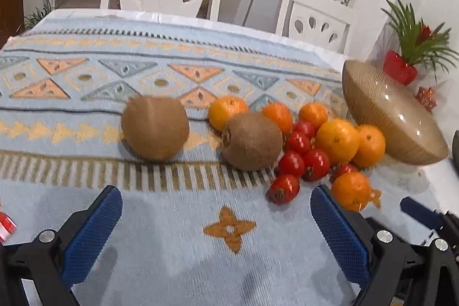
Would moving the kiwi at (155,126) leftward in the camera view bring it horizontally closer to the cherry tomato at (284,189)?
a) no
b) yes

a)

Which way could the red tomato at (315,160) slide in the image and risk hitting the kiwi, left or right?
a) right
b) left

b)

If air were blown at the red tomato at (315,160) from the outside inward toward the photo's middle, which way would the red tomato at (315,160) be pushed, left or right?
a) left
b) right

a)

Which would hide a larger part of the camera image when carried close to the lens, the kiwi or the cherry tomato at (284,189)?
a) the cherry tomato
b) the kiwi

b)

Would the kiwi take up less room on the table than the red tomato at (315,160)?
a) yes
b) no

b)

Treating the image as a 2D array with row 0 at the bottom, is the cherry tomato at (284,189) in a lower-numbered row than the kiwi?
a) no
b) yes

b)

